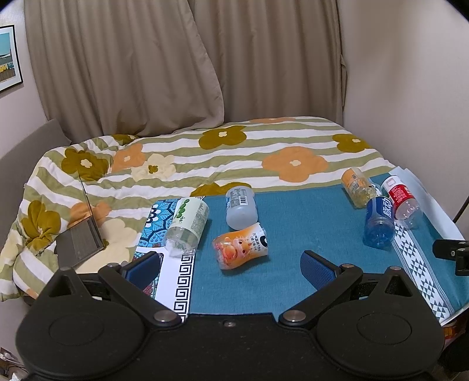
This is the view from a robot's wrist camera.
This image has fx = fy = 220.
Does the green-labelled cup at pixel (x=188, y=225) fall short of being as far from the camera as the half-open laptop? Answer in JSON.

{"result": "yes"}

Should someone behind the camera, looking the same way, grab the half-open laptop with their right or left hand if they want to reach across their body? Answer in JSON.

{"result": "right"}

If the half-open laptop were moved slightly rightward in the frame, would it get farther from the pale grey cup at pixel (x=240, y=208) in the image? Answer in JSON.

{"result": "no"}

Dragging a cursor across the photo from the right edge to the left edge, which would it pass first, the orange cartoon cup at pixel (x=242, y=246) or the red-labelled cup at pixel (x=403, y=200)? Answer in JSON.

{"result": "the red-labelled cup"}

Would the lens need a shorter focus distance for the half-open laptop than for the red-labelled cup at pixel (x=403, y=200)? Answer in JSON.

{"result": "no"}

